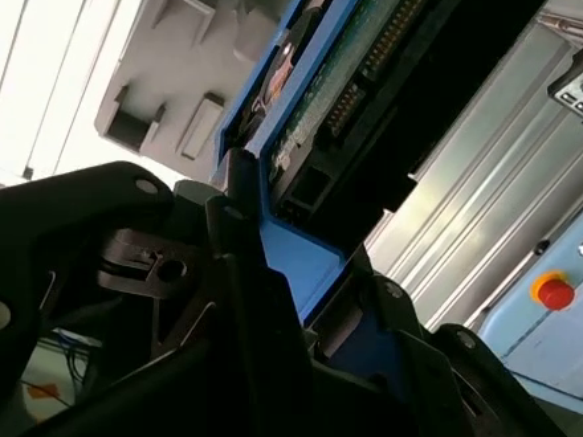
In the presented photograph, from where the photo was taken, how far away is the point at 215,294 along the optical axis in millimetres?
94

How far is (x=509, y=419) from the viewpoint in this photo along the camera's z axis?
0.349 feet

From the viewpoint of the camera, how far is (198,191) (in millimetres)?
130

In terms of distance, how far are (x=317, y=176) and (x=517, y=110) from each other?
399 millimetres

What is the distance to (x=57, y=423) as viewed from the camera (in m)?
0.061

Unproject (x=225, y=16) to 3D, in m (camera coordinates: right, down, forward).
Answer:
(-0.051, -0.154, 0.404)

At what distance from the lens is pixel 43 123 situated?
0.433 metres

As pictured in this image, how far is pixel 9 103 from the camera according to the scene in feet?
1.386

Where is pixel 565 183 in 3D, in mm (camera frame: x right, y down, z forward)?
(257, -33, 516)

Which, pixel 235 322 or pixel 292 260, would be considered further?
pixel 292 260

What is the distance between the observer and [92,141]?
1.462 feet

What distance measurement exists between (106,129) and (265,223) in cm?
31.0

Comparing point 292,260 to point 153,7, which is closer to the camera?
point 292,260

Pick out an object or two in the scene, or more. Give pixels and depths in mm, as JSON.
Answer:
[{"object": "red button", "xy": [555, 291], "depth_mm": 501}]

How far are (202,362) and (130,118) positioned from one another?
1.252 feet

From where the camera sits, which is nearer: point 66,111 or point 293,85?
point 293,85

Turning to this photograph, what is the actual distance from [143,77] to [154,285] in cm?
34.8

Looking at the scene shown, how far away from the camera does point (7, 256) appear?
0.245ft
